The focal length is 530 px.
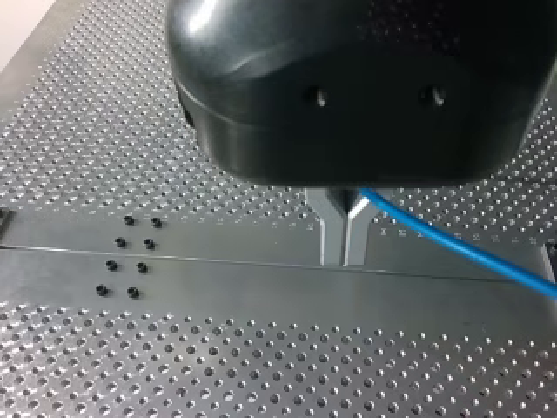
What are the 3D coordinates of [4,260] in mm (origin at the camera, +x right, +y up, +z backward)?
(-277, -52, -551)

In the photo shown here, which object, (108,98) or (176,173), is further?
(108,98)

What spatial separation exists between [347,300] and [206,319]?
136 mm

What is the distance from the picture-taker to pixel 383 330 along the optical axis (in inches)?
19.21

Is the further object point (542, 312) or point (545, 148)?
point (545, 148)

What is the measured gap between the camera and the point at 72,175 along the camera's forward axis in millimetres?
635

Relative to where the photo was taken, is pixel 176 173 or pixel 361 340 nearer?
pixel 361 340

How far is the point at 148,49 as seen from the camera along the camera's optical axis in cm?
81.4

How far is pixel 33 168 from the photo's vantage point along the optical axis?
64.3 cm

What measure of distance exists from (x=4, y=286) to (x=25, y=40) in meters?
0.459

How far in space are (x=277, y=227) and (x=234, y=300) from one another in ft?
0.334

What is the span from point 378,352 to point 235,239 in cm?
19.1

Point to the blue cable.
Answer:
[489,262]

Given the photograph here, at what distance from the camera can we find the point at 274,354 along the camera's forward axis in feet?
1.554

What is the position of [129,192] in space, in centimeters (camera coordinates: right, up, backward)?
(-17.0, 1.9, -61.5)

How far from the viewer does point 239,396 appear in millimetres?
448

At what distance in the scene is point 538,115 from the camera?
69.8 cm

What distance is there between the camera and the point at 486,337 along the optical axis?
1.579 feet
